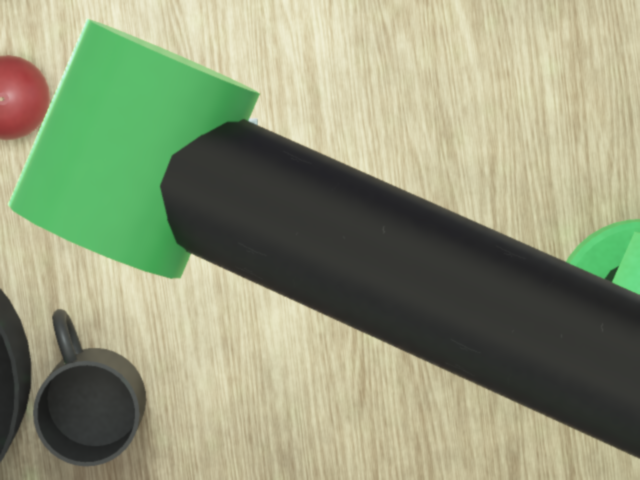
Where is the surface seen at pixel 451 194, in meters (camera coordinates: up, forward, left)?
(0.033, 2.023, -0.096)

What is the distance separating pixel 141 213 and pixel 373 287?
0.122m

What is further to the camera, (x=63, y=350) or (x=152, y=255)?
(x=63, y=350)

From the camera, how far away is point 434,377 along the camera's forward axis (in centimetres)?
203.3

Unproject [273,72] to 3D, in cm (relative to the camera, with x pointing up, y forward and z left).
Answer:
(12.2, 201.5, 3.4)

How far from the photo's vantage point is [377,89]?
2016 millimetres

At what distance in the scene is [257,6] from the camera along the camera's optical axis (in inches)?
79.20

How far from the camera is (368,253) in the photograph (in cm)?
134.1

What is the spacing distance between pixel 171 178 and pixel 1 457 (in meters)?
0.605

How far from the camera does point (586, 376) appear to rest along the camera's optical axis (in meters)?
1.316

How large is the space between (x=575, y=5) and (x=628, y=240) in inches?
6.94

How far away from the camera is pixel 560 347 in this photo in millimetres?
1319

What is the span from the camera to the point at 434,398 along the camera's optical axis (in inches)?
80.09

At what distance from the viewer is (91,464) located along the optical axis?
6.425ft

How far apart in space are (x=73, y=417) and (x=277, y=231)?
712mm

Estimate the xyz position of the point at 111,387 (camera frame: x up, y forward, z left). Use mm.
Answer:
(-108, 2030, 153)

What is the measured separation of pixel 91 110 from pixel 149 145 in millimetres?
34

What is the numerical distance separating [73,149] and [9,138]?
625 mm

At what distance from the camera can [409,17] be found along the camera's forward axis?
2.012 metres

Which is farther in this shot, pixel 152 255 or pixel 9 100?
pixel 9 100
